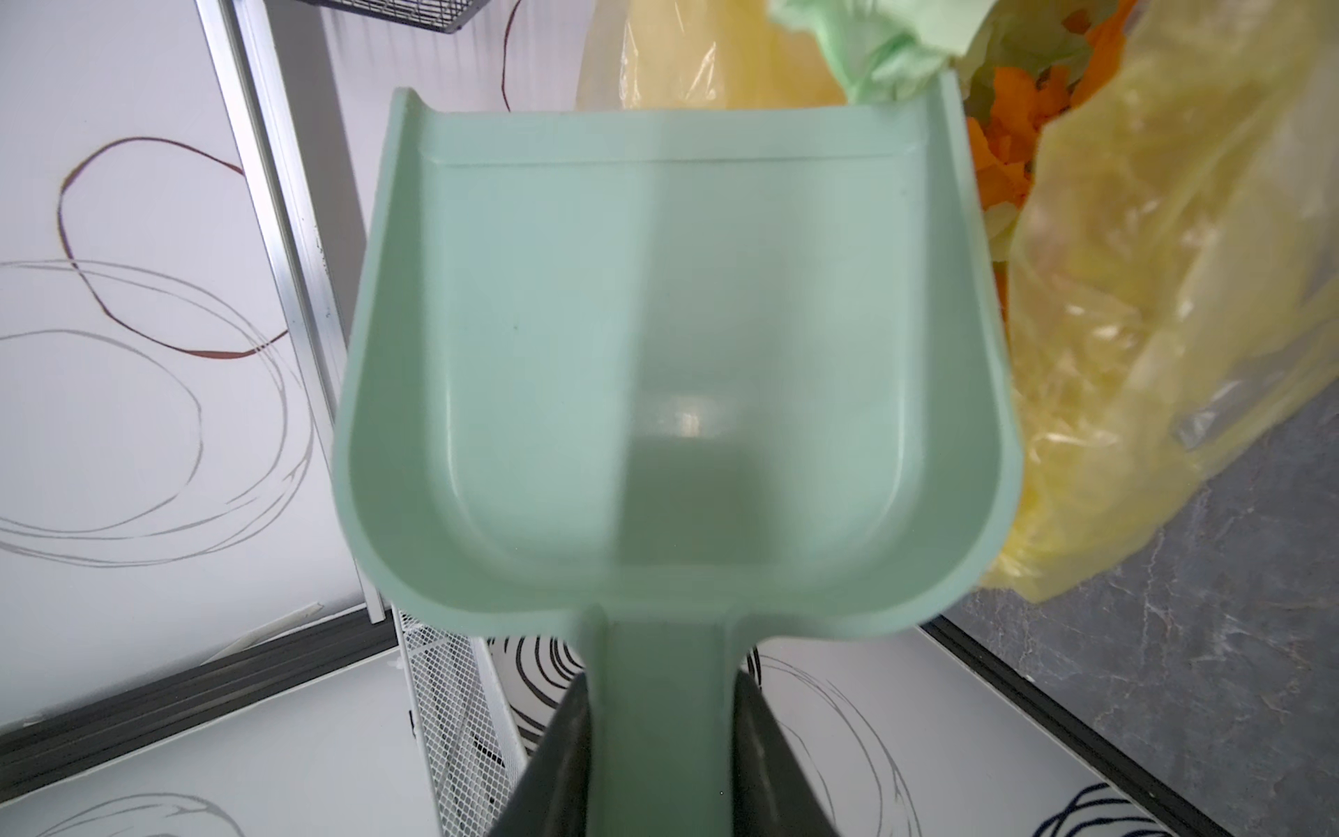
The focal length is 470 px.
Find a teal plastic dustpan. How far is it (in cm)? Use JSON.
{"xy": [674, 347], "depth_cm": 12.8}
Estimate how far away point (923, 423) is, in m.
0.12
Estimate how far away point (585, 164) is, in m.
0.13
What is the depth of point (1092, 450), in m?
0.09
